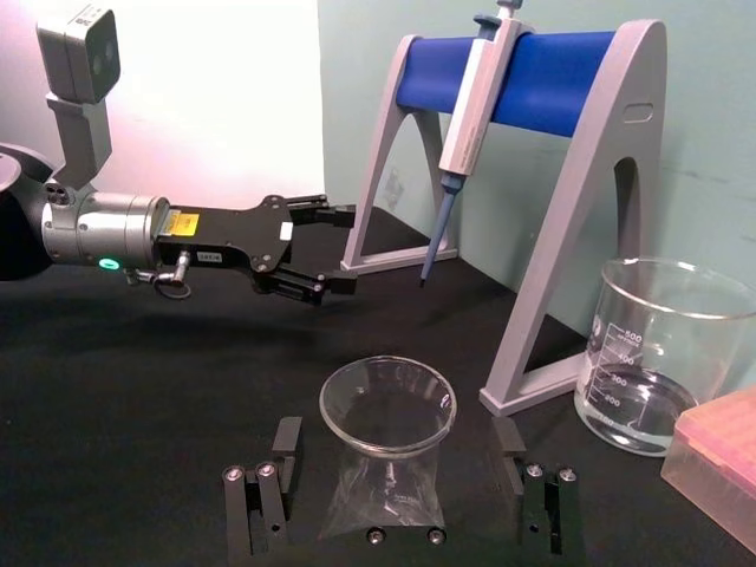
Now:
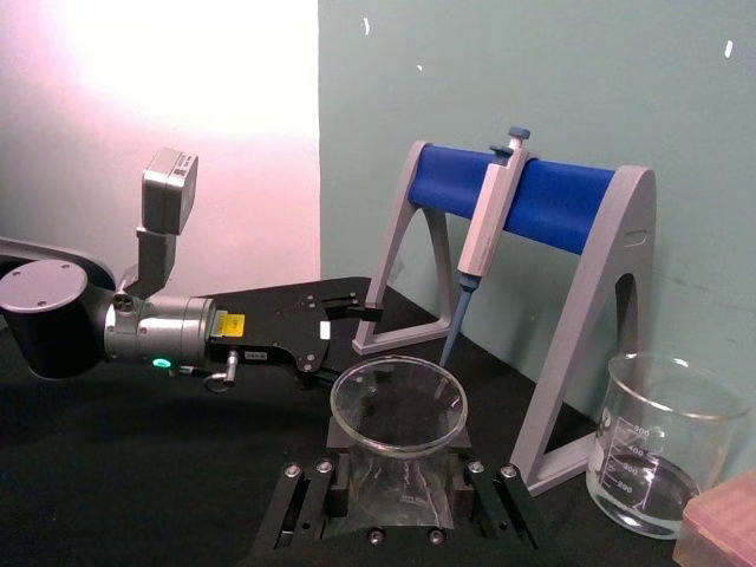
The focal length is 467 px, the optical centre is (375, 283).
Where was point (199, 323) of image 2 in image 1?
[144, 219]
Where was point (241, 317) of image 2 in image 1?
[195, 216]
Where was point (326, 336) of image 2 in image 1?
[287, 236]
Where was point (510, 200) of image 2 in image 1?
[498, 83]
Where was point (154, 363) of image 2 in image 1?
[100, 264]
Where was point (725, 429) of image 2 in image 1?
[731, 332]
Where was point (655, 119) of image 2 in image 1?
out of view
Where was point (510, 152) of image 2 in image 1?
[498, 24]
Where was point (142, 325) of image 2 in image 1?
[82, 220]
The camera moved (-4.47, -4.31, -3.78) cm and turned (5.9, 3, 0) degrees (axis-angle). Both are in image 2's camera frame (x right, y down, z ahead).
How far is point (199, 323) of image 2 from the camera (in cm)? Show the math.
Match in image 1: (144, 219)
Lens distortion: small
Corrected for the turn = (144, 219) rotated by (-5.9, -3, 0) degrees = (115, 266)
Disparity in x = 115 - 199 = -84 px
Pixels from centre = 115 - 375 = -260 px
Depth = (focal length × move right - pixels from centre × move ahead) / disparity = (467 × (-4.47) - (-260) × (-3.78)) / (-84) = (-2087.49 - 982.8) / (-84) = -3070.29 / (-84) = 36.6 cm
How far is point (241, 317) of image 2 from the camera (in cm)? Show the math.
Match in image 1: (195, 216)
Lens distortion: small
Corrected for the turn = (195, 216) rotated by (-5.9, -3, 0) degrees = (168, 264)
Disparity in x = 168 - 241 = -73 px
Pixels from centre = 168 - 375 = -207 px
Depth = (focal length × move right - pixels from centre × move ahead) / disparity = (467 × (-4.47) - (-207) × (-3.78)) / (-73) = (-2087.49 - 782.46) / (-73) = -2869.95 / (-73) = 39.3 cm
